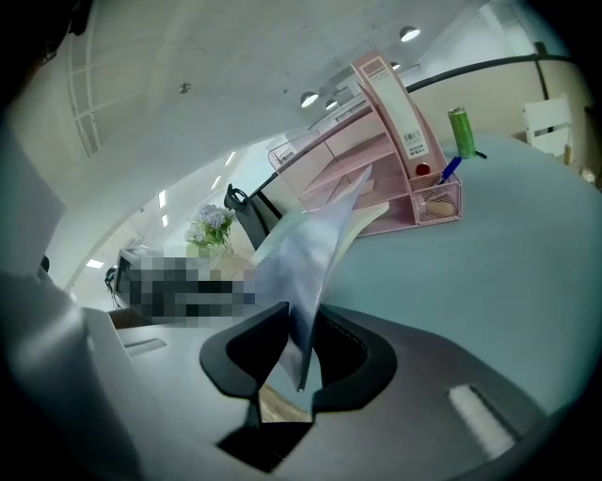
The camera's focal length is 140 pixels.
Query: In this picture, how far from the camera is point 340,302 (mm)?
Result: The camera is 248 millimeters from point 340,302.
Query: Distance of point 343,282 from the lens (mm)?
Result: 277 millimeters, roughly.
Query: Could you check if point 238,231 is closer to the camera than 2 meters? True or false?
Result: true
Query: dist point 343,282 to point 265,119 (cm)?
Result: Close to 454.6 centimeters.
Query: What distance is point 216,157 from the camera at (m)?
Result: Around 2.413 meters.
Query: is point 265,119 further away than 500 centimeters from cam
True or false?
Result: false
